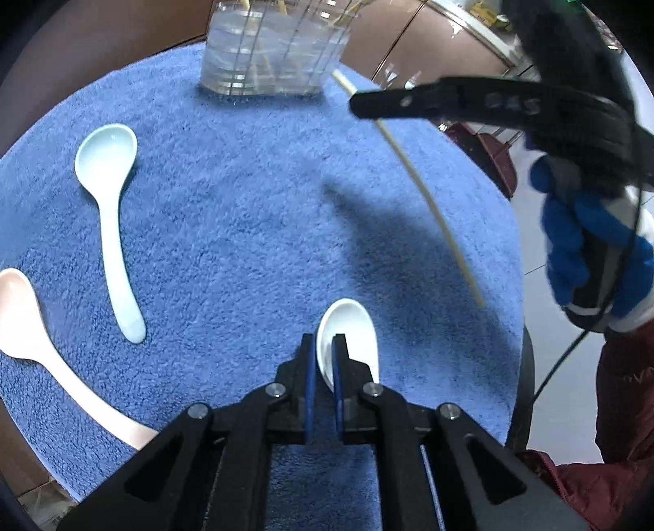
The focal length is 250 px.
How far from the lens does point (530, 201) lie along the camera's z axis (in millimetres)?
592

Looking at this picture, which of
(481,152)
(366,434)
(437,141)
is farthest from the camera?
(481,152)

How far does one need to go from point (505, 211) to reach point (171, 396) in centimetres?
47.5

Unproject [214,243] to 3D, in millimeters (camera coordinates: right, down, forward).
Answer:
(-63, -18, 134)

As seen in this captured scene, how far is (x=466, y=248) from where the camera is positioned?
231 mm

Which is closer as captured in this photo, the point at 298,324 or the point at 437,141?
the point at 298,324

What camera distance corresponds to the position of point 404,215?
205 mm

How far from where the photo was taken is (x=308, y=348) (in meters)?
0.11

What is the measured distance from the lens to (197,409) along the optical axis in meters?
0.06

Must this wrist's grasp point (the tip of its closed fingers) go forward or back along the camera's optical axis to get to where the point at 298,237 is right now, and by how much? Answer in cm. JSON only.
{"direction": "forward", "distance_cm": 2.6}

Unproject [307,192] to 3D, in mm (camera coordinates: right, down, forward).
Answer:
(-12, -59, 173)

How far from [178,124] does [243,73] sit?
0.254 feet

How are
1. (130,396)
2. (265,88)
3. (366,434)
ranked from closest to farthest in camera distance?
1. (366,434)
2. (130,396)
3. (265,88)

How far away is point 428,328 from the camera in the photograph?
172 mm

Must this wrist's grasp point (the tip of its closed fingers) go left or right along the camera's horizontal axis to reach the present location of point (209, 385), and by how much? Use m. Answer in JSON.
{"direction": "left", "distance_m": 0.056}

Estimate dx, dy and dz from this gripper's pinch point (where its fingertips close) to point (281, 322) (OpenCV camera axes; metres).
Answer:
(-0.023, -0.009, 0.002)

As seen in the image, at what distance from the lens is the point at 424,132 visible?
1.001 feet

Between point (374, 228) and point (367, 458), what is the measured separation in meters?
0.16

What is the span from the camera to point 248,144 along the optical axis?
170 mm

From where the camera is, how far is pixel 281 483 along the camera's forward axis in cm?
10.0

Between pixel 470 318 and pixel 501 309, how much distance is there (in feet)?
0.24

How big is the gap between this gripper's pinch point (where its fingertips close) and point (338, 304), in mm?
21

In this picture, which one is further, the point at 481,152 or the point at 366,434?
the point at 481,152

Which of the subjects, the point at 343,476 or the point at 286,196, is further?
the point at 286,196

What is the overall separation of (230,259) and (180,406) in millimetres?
85

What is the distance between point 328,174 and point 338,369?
0.15m

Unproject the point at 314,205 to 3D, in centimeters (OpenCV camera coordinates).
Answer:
(-0.6, -4.9, 17.1)
